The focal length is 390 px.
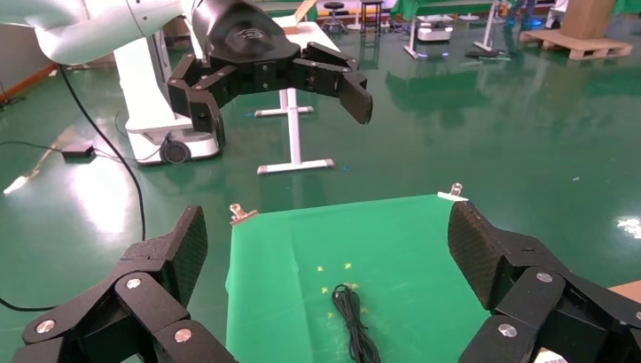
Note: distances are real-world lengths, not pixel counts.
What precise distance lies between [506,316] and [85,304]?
0.322 feet

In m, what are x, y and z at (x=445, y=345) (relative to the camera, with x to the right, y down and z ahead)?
(0.206, 0.272, 0.637)

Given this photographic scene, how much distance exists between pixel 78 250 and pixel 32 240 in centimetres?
17.8

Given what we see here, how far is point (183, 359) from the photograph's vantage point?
0.241 feet

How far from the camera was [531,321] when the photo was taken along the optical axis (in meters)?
0.085

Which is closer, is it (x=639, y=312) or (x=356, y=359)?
(x=639, y=312)

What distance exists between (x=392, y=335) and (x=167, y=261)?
61.6cm

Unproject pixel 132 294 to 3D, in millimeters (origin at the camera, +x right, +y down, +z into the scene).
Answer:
(-47, 28, 92)

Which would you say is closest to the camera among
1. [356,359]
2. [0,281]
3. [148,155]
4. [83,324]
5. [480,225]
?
[83,324]

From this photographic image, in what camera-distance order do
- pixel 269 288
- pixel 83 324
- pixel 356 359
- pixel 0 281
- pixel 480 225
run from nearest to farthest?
1. pixel 83 324
2. pixel 480 225
3. pixel 356 359
4. pixel 269 288
5. pixel 0 281

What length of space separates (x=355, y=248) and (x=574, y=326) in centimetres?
75.1

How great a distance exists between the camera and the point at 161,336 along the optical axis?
0.258 ft

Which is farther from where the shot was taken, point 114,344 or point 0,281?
point 0,281

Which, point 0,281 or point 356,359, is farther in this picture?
point 0,281

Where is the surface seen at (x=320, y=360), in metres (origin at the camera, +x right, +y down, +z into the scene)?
(-0.001, 0.287, 0.608)

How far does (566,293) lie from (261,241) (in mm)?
784

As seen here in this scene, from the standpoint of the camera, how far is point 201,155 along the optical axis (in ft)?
5.244

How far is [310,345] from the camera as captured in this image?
0.630 m

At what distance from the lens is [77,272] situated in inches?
40.22

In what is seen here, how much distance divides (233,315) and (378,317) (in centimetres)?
25.8

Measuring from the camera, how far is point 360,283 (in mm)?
751

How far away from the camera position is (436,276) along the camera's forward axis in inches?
30.32

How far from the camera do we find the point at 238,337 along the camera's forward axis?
0.640 m
